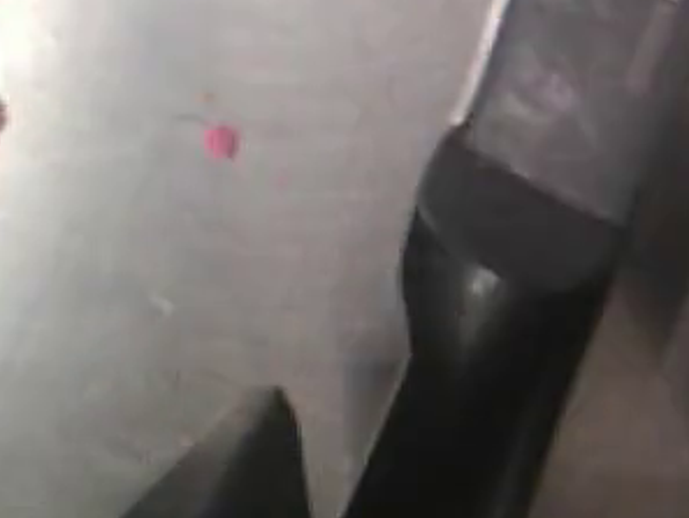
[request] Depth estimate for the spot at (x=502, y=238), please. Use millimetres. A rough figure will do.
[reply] about 104 millimetres
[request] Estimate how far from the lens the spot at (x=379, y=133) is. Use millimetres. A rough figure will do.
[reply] about 114 millimetres
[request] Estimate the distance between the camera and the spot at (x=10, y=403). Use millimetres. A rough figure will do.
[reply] about 138 millimetres
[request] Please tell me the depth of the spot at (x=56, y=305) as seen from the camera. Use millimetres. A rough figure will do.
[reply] about 132 millimetres
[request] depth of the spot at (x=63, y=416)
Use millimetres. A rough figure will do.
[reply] about 137 millimetres
